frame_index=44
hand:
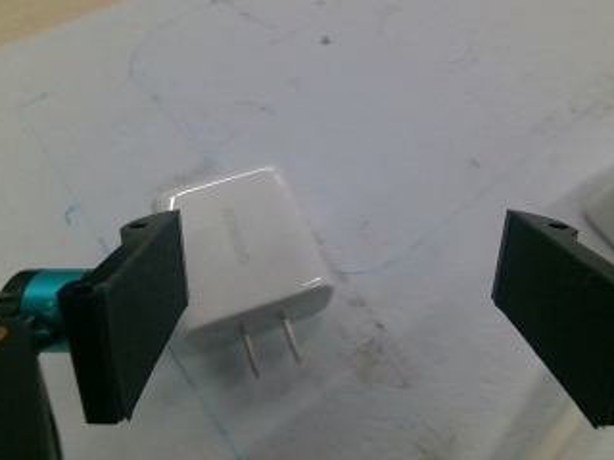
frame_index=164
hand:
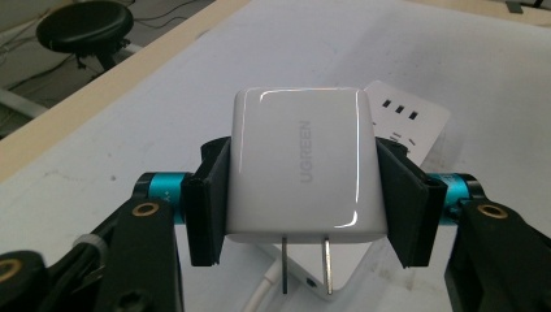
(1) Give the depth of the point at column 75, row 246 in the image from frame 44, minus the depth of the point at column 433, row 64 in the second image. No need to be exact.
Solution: -22 centimeters
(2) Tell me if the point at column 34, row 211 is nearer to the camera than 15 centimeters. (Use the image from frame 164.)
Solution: no
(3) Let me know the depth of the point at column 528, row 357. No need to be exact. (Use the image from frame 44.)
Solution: 14 centimeters
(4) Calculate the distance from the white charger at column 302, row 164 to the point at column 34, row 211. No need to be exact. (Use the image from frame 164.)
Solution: 29 centimeters
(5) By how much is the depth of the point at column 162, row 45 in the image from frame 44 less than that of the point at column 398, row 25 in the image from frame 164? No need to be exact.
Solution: 23 centimeters
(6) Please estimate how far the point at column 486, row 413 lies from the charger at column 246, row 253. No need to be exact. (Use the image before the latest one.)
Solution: 9 centimeters
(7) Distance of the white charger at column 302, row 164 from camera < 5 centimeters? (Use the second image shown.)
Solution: no
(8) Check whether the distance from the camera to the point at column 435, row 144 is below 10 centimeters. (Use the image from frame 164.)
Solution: no
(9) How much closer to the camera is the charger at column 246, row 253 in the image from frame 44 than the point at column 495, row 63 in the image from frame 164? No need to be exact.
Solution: 25 centimeters
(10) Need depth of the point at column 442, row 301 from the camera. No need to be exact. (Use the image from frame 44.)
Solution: 15 centimeters
